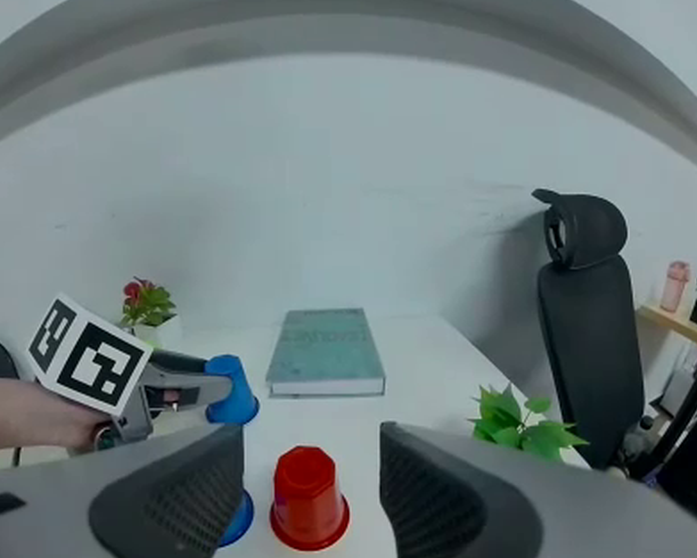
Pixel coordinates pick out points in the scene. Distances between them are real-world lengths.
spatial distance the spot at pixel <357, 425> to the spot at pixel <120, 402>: 0.268 m.
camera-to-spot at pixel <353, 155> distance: 0.522 m.
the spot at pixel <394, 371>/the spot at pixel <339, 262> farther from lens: The spot at pixel <339, 262>.
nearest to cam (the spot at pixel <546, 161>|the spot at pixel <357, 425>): The spot at pixel <357, 425>.
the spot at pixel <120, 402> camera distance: 0.151 m.
